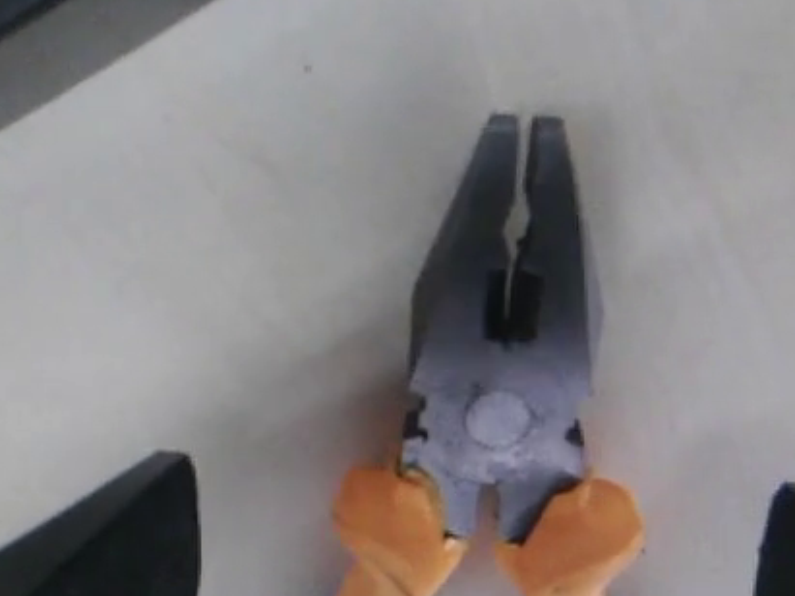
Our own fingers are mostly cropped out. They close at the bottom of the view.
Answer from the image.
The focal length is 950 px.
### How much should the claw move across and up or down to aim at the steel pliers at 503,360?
Right: 0.2 in, then up: 0.8 in

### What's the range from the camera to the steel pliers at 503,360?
About 5.1 in

